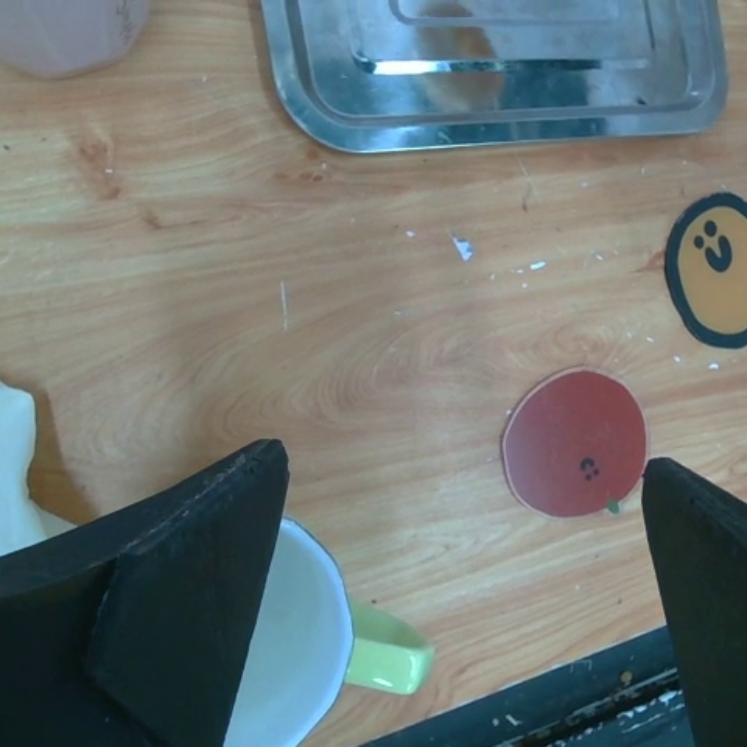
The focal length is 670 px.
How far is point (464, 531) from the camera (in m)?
0.339
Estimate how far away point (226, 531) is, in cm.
11.2
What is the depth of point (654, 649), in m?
0.389
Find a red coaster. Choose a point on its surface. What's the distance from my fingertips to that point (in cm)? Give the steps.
Where the fingertips would meet: pixel (463, 464), depth ≈ 14.9 cm
Red coaster: pixel (576, 431), depth ≈ 36.1 cm
Ahead = object depth - fingertip depth = 36.1 - 14.9 = 21.2 cm
Right of the fingertips ≈ 6.0 cm
Down from the fingertips ≈ 0.9 cm
Straight-line distance = √(ahead² + right² + down²) = √(21.2² + 6.0² + 0.9²) = 22.1 cm
